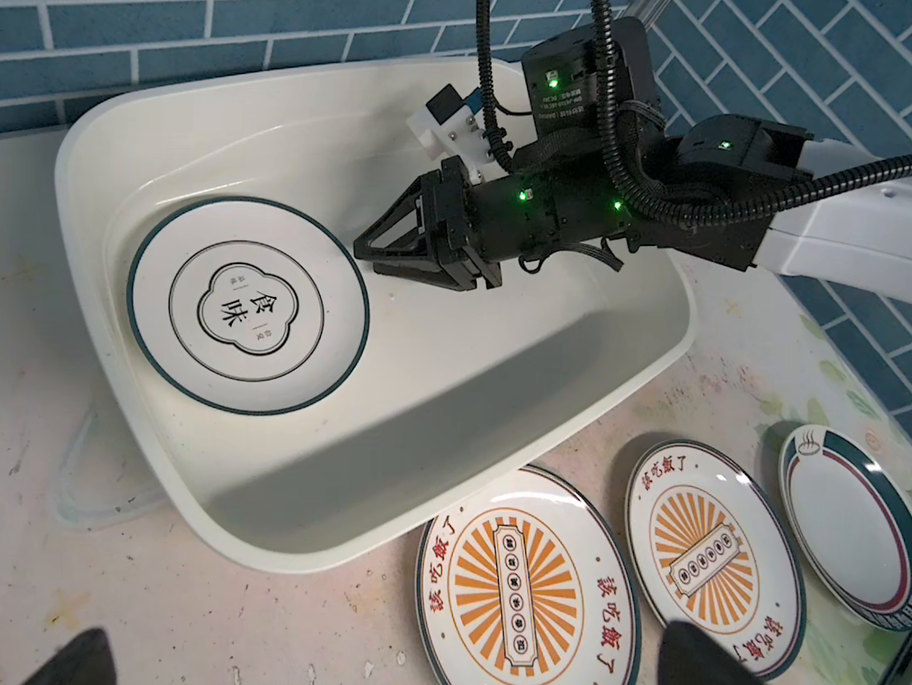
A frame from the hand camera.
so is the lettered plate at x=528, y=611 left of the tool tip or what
No.
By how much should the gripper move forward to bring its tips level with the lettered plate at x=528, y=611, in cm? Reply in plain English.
Measured along the approach axis, the fingertips are short of the lettered plate at x=528, y=611 by 21.5 centimeters.
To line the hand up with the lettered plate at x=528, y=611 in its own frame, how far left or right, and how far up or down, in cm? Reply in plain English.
To center the lettered plate at x=528, y=611 on the tool axis, the gripper moves 11.0 centimeters to the right and 26.6 centimeters down.
